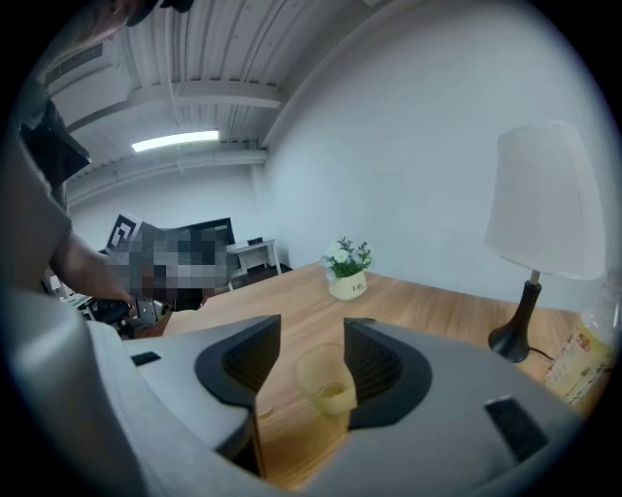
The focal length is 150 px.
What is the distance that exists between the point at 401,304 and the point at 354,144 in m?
1.10

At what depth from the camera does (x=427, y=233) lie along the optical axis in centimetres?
73.2

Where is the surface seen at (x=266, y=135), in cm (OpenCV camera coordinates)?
(-68.2, -169.4, 192.9)

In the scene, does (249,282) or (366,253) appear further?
(249,282)

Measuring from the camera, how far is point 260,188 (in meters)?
2.68

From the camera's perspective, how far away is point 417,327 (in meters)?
0.24

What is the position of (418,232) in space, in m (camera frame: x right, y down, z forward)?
(0.654, -0.072, 0.777)

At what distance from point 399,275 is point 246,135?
322.1 cm

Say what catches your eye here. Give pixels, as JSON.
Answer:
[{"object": "cup", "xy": [326, 381]}]

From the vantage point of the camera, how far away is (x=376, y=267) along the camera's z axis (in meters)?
1.12

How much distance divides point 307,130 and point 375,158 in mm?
891

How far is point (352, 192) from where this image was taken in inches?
44.28

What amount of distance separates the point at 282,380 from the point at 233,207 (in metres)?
3.13

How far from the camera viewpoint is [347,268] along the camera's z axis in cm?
39.9

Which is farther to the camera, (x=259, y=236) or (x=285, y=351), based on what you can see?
(x=259, y=236)

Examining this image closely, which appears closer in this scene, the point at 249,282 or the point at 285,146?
the point at 285,146

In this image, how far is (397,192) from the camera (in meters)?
0.82

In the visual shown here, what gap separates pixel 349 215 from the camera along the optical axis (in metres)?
1.22
